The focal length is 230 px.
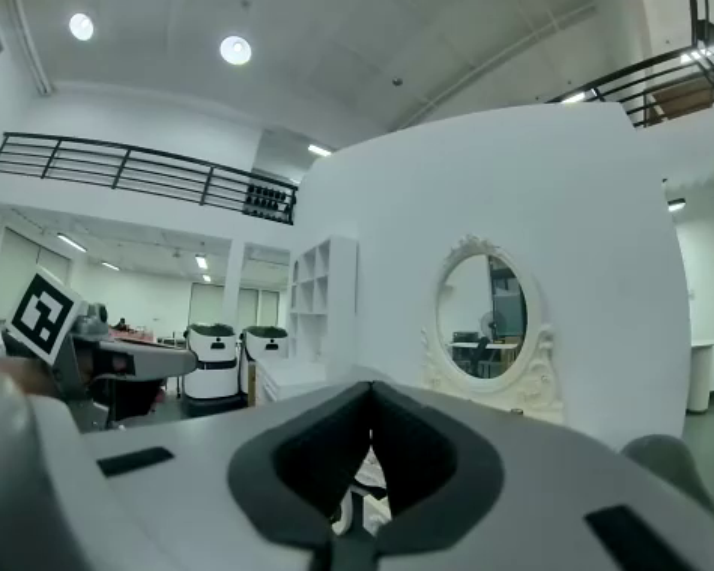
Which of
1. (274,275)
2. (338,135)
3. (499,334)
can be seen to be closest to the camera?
(499,334)

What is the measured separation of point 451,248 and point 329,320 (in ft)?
3.52

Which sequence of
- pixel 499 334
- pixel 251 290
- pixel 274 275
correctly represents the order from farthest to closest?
1. pixel 251 290
2. pixel 274 275
3. pixel 499 334

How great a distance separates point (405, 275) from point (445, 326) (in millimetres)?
426

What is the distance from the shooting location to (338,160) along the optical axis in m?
2.57

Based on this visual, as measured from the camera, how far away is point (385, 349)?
1.45 metres

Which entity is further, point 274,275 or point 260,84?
point 274,275

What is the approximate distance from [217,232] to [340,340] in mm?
2798

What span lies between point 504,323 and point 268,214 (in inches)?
152.89

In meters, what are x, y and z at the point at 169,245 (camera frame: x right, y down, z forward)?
(-3.616, -0.720, 3.641)

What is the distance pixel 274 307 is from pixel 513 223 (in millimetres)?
6382

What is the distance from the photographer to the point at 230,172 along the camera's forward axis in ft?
11.16

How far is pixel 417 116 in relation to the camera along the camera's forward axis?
14.812ft

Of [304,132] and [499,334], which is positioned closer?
[499,334]

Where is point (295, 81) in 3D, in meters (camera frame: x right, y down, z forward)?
(-1.404, -4.380, 3.787)

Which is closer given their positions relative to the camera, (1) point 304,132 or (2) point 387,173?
(2) point 387,173

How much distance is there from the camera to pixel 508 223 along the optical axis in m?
0.85

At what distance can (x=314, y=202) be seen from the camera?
3.01 m

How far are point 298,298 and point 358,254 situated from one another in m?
0.89

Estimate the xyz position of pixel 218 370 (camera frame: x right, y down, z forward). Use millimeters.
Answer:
(-1593, 984, 2334)

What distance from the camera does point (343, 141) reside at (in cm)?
467.2

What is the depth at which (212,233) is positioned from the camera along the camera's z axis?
10.355 feet

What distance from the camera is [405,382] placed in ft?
4.14
